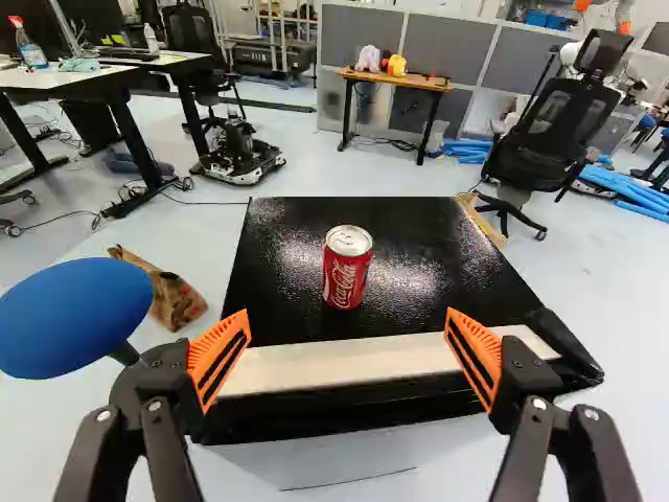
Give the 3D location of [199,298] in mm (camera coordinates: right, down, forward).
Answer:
(-650, 165, 1117)

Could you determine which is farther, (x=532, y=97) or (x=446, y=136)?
(x=446, y=136)

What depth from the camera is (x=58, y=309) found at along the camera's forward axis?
496 millimetres

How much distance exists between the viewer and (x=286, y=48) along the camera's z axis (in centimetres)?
431.0

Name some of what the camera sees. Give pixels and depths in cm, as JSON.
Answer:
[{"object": "can", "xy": [337, 280], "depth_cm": 30.0}, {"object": "fridge", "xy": [282, 303], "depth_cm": 34.3}]

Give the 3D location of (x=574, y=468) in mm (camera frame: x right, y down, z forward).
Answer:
(92, 83, 96)

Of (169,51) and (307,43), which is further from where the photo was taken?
(307,43)

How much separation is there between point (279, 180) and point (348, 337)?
6.878ft

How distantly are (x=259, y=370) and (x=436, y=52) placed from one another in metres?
3.189

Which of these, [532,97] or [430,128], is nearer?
[532,97]

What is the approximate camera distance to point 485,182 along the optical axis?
8.086ft

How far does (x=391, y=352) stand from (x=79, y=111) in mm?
3422

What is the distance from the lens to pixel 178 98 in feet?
11.835

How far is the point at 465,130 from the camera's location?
2839 mm

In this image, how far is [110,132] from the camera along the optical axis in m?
2.449

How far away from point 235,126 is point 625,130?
3794 mm

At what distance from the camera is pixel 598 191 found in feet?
8.025

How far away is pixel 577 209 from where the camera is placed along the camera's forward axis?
2279 mm
